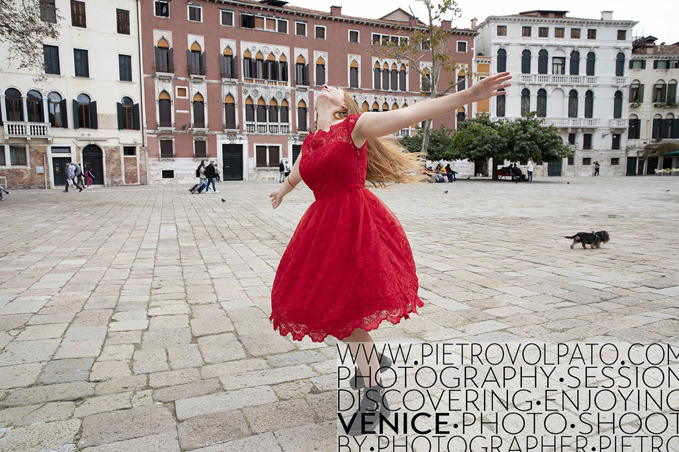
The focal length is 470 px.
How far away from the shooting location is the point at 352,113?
2.41 metres

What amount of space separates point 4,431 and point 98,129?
31.7 meters

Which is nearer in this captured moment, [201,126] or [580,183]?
[580,183]

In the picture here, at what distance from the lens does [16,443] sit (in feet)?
6.78

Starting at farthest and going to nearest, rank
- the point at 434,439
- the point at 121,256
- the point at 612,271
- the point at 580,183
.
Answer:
1. the point at 580,183
2. the point at 121,256
3. the point at 612,271
4. the point at 434,439

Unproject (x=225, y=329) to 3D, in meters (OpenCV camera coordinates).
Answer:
(-0.86, 0.78, 3.57)

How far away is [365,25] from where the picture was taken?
38710 mm

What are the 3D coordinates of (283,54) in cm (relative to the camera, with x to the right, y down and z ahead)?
(-435, -1332, 3671)

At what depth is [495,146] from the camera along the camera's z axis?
2651 centimetres

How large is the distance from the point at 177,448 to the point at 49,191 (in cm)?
2636

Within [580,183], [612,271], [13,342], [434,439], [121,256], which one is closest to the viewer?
[434,439]

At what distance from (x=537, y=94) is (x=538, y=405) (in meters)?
45.7

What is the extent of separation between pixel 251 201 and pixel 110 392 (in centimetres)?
1321

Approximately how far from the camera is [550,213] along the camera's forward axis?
11.2 meters

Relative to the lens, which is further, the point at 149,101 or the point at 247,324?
the point at 149,101

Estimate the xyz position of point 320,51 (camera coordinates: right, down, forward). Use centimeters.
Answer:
(-149, -1395, 3769)

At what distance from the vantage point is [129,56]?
31.0m

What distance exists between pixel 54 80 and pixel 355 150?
107 feet

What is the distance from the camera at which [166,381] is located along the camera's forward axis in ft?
8.80

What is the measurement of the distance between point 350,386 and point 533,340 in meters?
1.41

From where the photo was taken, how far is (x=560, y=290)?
14.5ft

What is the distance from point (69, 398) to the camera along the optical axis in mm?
2487

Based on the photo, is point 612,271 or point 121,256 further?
point 121,256
